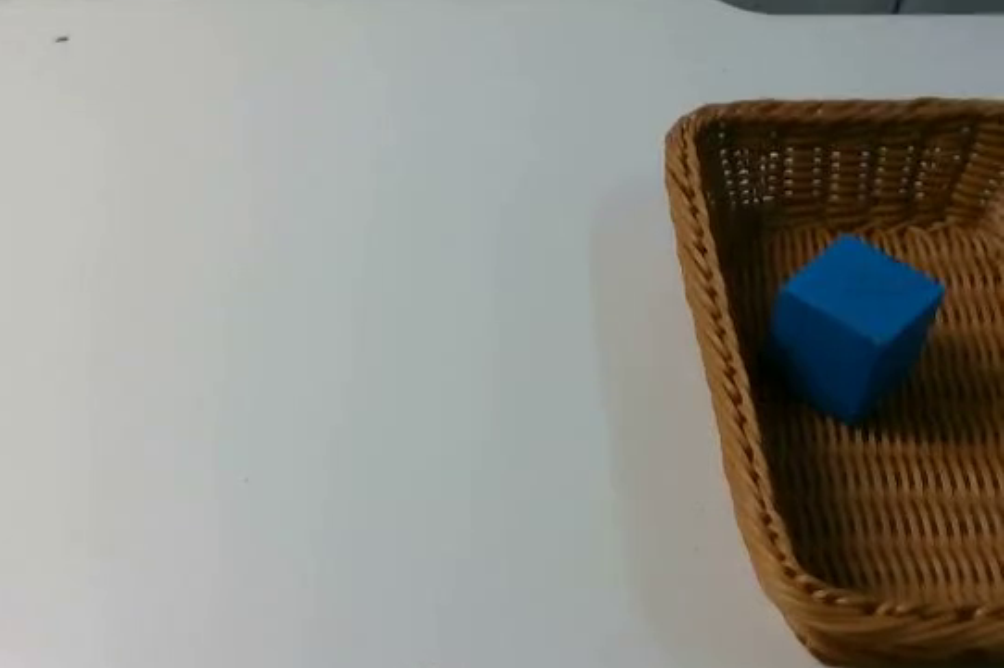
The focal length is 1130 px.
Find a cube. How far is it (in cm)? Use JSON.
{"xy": [856, 322], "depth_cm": 46.9}
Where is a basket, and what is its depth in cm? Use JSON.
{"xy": [719, 356], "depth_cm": 46.5}
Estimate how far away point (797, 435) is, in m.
0.502
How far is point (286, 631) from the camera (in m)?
0.454
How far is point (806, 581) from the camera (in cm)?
39.3
